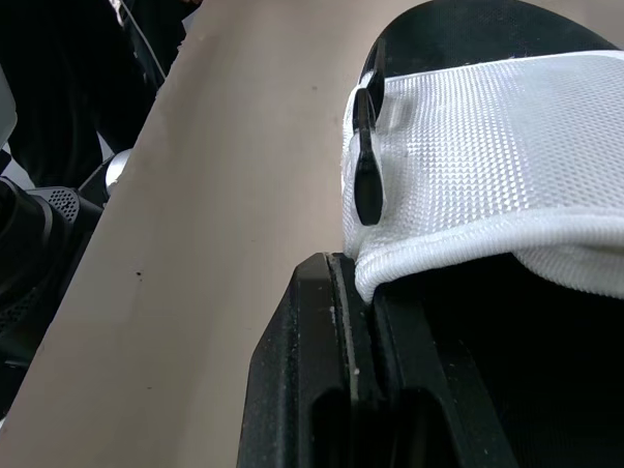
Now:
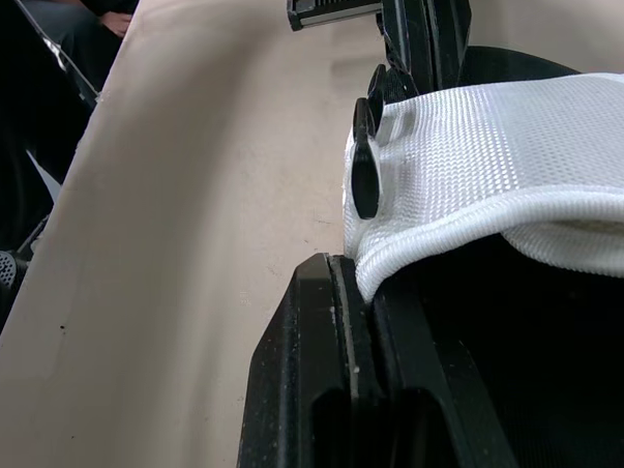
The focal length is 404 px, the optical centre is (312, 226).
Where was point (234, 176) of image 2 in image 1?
[325, 124]
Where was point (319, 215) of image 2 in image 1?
hidden
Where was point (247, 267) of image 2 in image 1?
[340, 216]
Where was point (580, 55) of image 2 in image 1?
out of view
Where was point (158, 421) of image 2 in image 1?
[244, 360]
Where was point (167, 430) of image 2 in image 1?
hidden
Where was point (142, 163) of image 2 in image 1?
[225, 103]
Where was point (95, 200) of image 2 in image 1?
[177, 136]
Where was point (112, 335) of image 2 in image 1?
[194, 269]
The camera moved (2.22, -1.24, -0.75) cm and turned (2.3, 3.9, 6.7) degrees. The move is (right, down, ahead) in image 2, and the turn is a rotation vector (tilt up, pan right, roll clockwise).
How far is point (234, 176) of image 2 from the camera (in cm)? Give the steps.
In image 1: (325, 124)
Lens distortion: small
Without the rotation = (325, 124) rotated by (-2.3, -3.9, -6.7) degrees = (287, 142)
Parallax in x = 287 - 234 = 53 px
Pixels from centre = 287 - 312 = -25 px
Depth = (focal length * move right - pixels from centre * move ahead) / parallax = (404 * 2.22 - (-25) * (-0.75)) / 53 = (896.88 - 18.75) / 53 = 878.13 / 53 = 16.6 cm
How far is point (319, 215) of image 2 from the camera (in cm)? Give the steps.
In image 1: hidden, so can't triangulate
Estimated depth ≈ 14.4 cm
